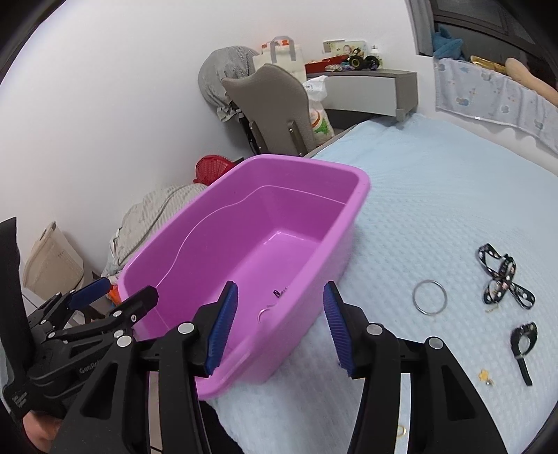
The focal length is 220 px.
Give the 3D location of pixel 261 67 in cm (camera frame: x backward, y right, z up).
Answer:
(-57.5, -6.8, 60.1)

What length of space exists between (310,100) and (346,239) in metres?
0.719

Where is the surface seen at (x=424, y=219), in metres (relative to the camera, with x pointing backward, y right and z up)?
(-0.421, 0.340, 0.045)

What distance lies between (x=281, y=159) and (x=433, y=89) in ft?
3.734

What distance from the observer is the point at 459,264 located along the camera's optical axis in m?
0.320

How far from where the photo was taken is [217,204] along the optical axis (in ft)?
1.234

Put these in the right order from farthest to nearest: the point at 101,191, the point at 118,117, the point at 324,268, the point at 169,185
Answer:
the point at 169,185
the point at 101,191
the point at 118,117
the point at 324,268

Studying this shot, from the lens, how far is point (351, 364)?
6.6cm

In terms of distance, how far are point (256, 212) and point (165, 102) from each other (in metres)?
1.036

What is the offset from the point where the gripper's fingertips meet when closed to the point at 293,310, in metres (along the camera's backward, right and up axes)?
(-0.052, 0.010, -0.027)

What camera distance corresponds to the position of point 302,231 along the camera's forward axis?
460 millimetres

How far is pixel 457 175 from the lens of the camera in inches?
19.24

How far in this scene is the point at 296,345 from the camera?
1.022 feet

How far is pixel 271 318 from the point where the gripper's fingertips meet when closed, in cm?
5.3

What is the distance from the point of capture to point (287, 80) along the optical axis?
1.958 feet

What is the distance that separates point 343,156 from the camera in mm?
670

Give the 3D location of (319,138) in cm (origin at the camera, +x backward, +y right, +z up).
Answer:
(-86.9, 17.5, 44.3)

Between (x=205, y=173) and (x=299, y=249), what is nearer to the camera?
(x=299, y=249)

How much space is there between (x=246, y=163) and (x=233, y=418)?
1.499 feet

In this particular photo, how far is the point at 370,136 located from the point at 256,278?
0.722 metres

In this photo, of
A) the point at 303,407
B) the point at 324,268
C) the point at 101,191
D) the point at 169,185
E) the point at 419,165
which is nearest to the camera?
the point at 324,268

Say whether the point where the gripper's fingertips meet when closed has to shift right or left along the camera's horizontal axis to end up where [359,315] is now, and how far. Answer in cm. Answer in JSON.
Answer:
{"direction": "right", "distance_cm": 3.5}

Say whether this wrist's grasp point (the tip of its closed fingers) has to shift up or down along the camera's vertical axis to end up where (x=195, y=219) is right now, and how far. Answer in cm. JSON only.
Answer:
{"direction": "up", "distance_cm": 6.9}

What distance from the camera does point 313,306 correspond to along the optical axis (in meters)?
0.285

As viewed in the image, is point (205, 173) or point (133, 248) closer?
point (133, 248)

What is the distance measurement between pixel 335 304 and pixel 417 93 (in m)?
1.343
